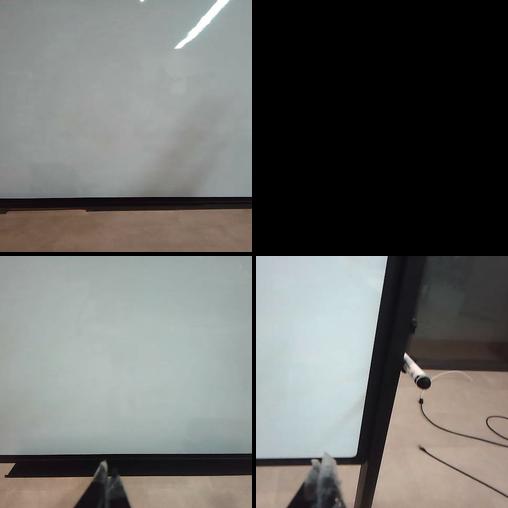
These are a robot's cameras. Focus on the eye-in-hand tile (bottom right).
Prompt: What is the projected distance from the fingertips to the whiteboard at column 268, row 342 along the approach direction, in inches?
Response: Around 8.3in forward.

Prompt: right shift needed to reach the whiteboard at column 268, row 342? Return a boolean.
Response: False

